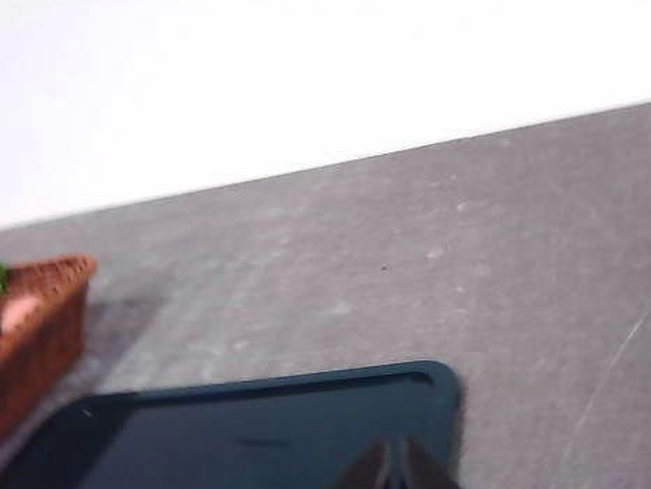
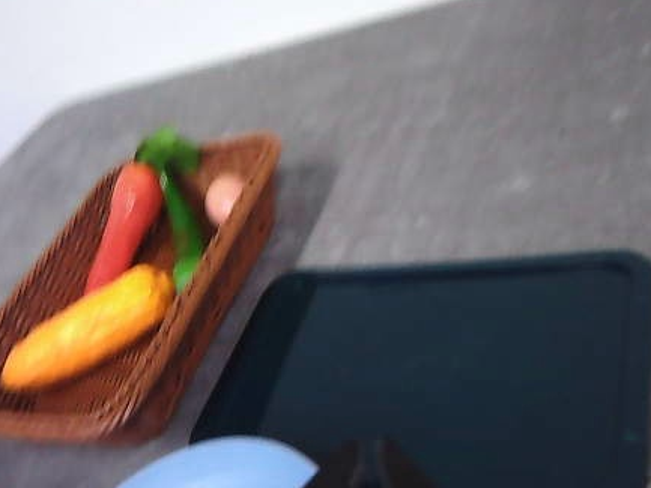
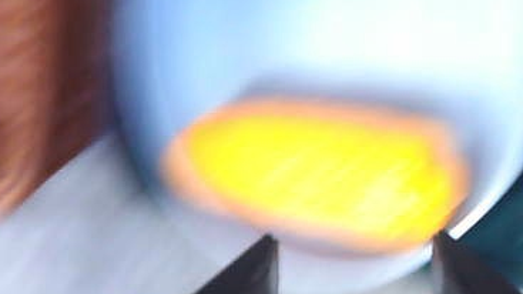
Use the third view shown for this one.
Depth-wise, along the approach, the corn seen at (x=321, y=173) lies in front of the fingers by 11 centimetres.
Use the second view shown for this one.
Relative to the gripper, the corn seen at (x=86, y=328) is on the left.
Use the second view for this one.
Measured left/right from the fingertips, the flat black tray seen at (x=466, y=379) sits 6 centimetres right.
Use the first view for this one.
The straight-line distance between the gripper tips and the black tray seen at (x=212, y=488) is 22 centimetres.
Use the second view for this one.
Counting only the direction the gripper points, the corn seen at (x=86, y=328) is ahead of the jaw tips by 34 centimetres.
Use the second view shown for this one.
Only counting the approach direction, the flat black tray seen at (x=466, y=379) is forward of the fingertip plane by 23 centimetres.
